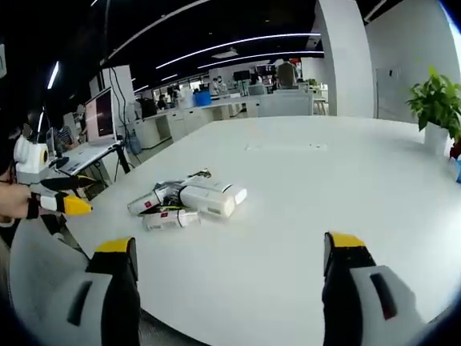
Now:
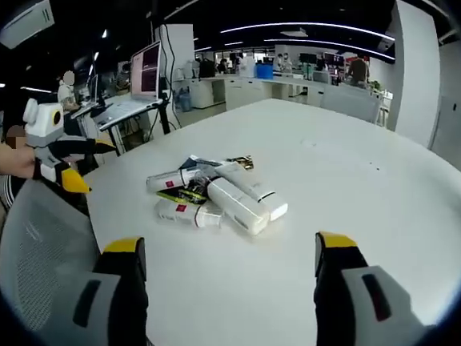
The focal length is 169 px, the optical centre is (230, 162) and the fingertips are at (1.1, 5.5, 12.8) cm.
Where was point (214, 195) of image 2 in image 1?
[187, 200]
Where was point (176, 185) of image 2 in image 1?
[153, 204]
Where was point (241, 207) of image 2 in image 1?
[210, 200]
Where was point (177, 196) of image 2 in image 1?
[157, 211]
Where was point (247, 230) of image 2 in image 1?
[220, 215]
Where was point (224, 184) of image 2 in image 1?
[192, 189]
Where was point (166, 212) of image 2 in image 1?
[153, 222]
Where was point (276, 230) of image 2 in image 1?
[243, 210]
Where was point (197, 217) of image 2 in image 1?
[179, 218]
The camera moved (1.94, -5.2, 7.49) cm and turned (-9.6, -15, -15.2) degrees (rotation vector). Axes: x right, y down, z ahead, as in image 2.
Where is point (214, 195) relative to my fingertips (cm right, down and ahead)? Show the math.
In image 1: (187, 200)
Lens distortion: small
Corrected for the turn = (187, 200) rotated by (9.6, 15, 15.2) degrees = (228, 164)
Parallax in y = 164 − 195 = -31 px
Pixels from centre = 164 − 162 = 2 px
Depth = (focal length × move down − pixels from centre × move ahead) ÷ parallax = (169 × (-5.2) − 2 × 7.49) ÷ (-31) = (-878.8 − 14.98) ÷ (-31) = -893.78 ÷ (-31) = 28.8 cm
Right of the camera = (x − centre x) × depth ÷ focal length = (214 − 230) × 28.8 ÷ 169 = -2.7 cm
Down from the camera = (y − centre y) × depth ÷ focal length = (195 − 162) × 28.8 ÷ 169 = 5.6 cm
From the fingertips = (right, down, depth) − fingertips = (-2.7, 5.6, 28.8) − (1.1, 5.5, 12.8) = (-3.8, 0.1, 16.0) cm
Is that point where the fingertips would close? no
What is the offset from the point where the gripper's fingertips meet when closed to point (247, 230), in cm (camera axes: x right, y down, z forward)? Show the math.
In image 1: (220, 215)
Lens distortion: small
Corrected for the turn = (220, 215) rotated by (9.6, 15, 15.2) degrees = (254, 187)
Parallax in y = 187 − 230 = -43 px
Pixels from centre = 187 − 162 = 25 px
Depth = (focal length × move down − pixels from centre × move ahead) ÷ parallax = (169 × (-5.2) − 25 × 7.49) ÷ (-43) = (-878.8 − 187.25) ÷ (-43) = -1066.05 ÷ (-43) = 24.8 cm
Right of the camera ≈ 2.7 cm
Down from the camera ≈ 10.6 cm
From the fingertips = (right, down, depth) − fingertips = (2.7, 10.6, 24.8) − (1.1, 5.5, 12.8) = (1.6, 5.1, 12.0) cm
Is that point where the fingertips would close? no
